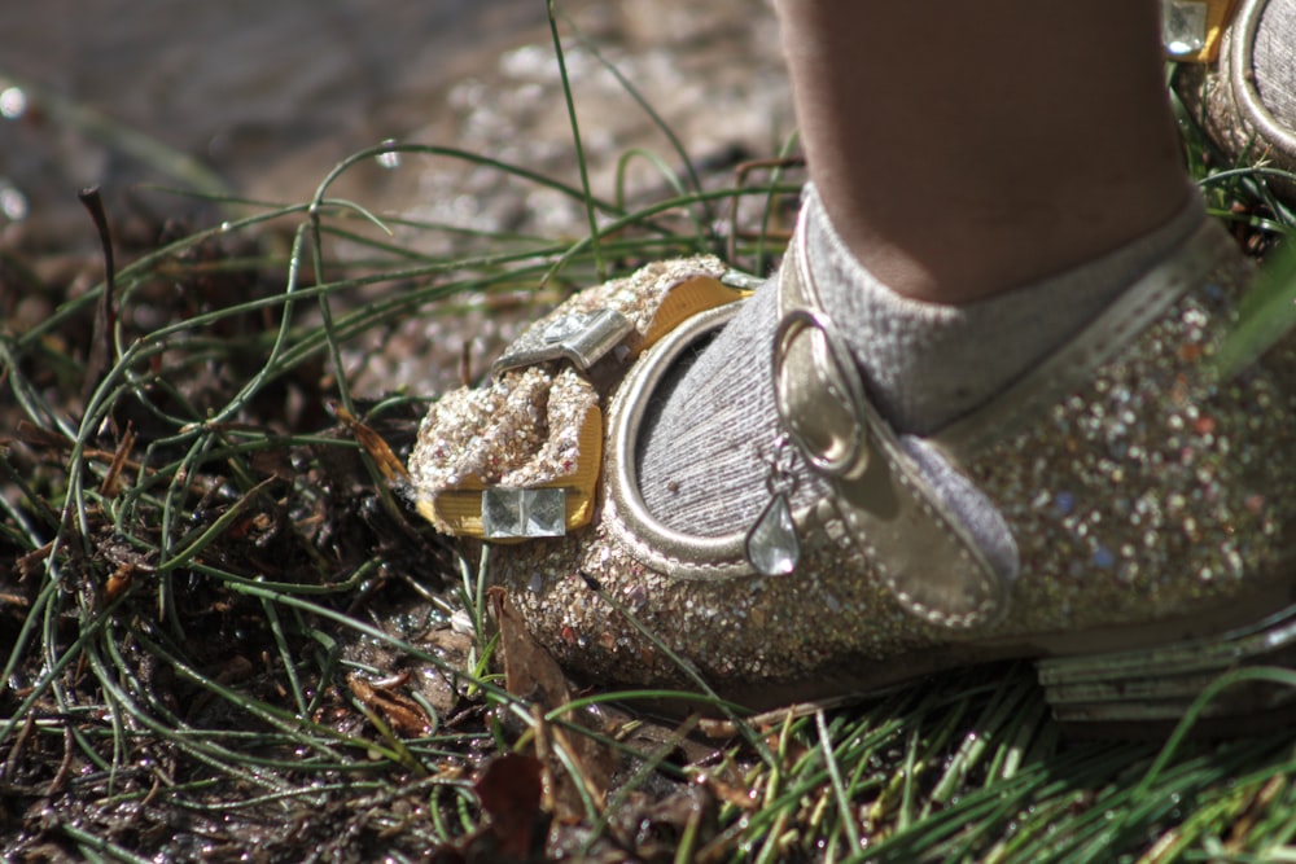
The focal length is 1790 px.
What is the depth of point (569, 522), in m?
0.290
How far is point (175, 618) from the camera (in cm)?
31.7
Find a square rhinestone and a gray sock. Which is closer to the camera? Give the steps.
Square rhinestone: at (522, 513), depth ≈ 29.2 cm
Gray sock: at (888, 355), depth ≈ 25.0 cm
Compare the depths: 25.0 < 29.2
Closer: gray sock
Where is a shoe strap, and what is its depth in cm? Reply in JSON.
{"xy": [875, 469], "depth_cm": 25.2}
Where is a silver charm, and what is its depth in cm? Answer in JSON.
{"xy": [776, 517], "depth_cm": 26.3}
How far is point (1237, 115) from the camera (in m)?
0.323
